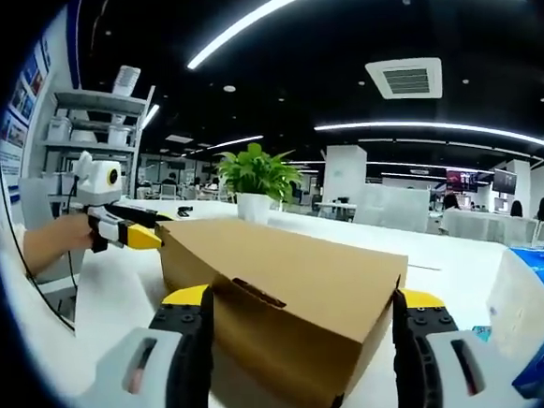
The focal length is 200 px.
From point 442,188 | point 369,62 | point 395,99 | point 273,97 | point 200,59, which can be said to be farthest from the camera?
point 442,188

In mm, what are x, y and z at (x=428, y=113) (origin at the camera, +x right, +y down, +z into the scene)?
(2698, -1624, 2384)

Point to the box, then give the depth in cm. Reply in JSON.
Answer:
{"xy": [290, 283], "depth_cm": 11.1}

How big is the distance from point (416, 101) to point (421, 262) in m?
3.21

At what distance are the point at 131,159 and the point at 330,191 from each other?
474.2 cm

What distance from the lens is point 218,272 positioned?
120 millimetres

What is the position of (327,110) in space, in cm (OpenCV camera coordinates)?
(103.4, -182.2, 342.3)

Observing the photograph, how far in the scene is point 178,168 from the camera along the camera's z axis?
18.092 feet

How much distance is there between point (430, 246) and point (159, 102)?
4776 millimetres

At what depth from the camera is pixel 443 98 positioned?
1.80m

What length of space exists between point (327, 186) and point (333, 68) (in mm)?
3513

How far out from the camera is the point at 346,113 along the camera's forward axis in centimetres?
334.6

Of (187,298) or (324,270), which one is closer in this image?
(187,298)

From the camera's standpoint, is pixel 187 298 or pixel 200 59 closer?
pixel 187 298

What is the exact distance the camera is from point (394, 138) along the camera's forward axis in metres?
4.11

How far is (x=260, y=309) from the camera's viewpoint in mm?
92

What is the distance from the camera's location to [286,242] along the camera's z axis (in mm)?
203

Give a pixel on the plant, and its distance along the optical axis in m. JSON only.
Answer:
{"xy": [255, 184], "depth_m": 0.789}

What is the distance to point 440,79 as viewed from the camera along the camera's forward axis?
1.34 meters
